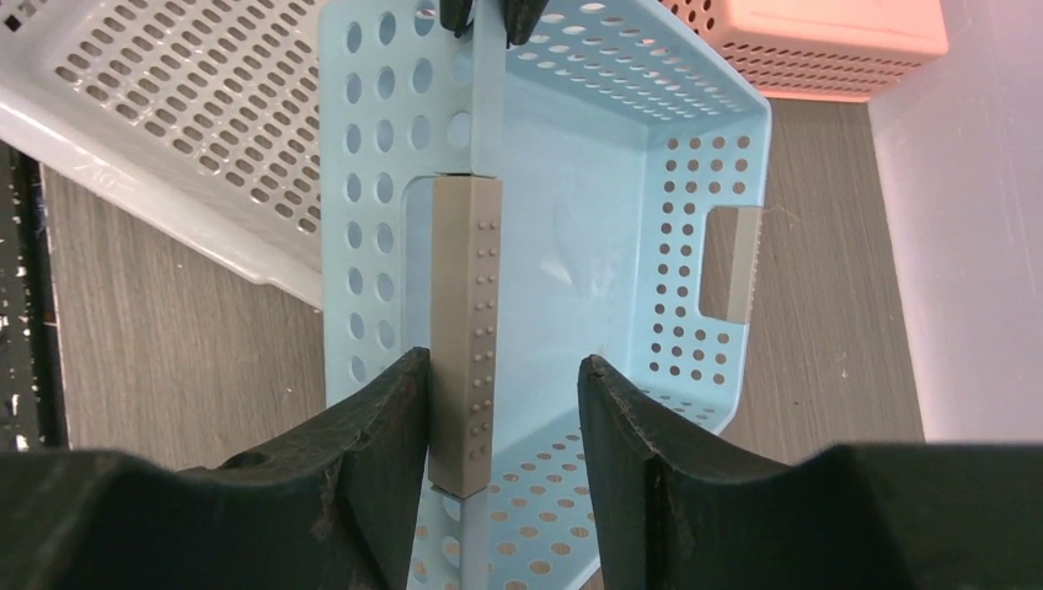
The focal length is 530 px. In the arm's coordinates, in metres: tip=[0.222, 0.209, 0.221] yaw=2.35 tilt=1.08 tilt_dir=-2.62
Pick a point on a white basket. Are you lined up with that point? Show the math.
White basket: at (161, 89)
Spot straight below the gripper: (368, 374)
Offset right in the image ~ -0.123 m
Offset up in the image ~ 0.160 m
Image right, in the arm's axes = (cos(yaw), sin(yaw)) = (cos(2.35), sin(2.35)) = (-0.703, 0.711)
Image up, in the arm's axes = (-sin(yaw), cos(yaw)) = (-0.711, -0.703)
Move = offset right * image right + offset up * image up = -0.123 * (-0.703, 0.711) + 0.160 * (-0.711, -0.703) = (-0.027, -0.200) m
Goal = tip + move = (0.222, 0.209) + (-0.027, -0.200) = (0.195, 0.009) m
Length of the move = sqrt((-0.027)**2 + (-0.200)**2) = 0.202 m
Lined up (within 0.02 m)? 0.202 >= 0.02, so no
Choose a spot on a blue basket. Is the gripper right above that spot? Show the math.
Blue basket: at (606, 116)
Spot straight below the gripper: (368, 374)
Offset right in the image ~ 0.116 m
Offset up in the image ~ 0.153 m
Image right, in the arm's axes = (cos(yaw), sin(yaw)) = (cos(2.35), sin(2.35)) = (-0.703, 0.711)
Image up, in the arm's axes = (-sin(yaw), cos(yaw)) = (-0.711, -0.703)
Move = offset right * image right + offset up * image up = 0.116 * (-0.703, 0.711) + 0.153 * (-0.711, -0.703) = (-0.190, -0.025) m
Goal = tip + move = (0.222, 0.209) + (-0.190, -0.025) = (0.032, 0.184) m
Length of the move = sqrt((-0.190)**2 + (-0.025)**2) = 0.192 m
Lined up (within 0.02 m)? 0.192 >= 0.02, so no
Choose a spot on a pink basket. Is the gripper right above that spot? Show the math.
Pink basket: at (816, 49)
Spot straight below the gripper: (368, 374)
Offset right in the image ~ 0.331 m
Offset up in the image ~ 0.263 m
Image right, in the arm's axes = (cos(yaw), sin(yaw)) = (cos(2.35), sin(2.35)) = (-0.703, 0.711)
Image up, in the arm's axes = (-sin(yaw), cos(yaw)) = (-0.711, -0.703)
Move = offset right * image right + offset up * image up = 0.331 * (-0.703, 0.711) + 0.263 * (-0.711, -0.703) = (-0.420, 0.050) m
Goal = tip + move = (0.222, 0.209) + (-0.420, 0.050) = (-0.198, 0.259) m
Length of the move = sqrt((-0.420)**2 + 0.050**2) = 0.423 m
Lined up (within 0.02 m)? 0.423 >= 0.02, so no
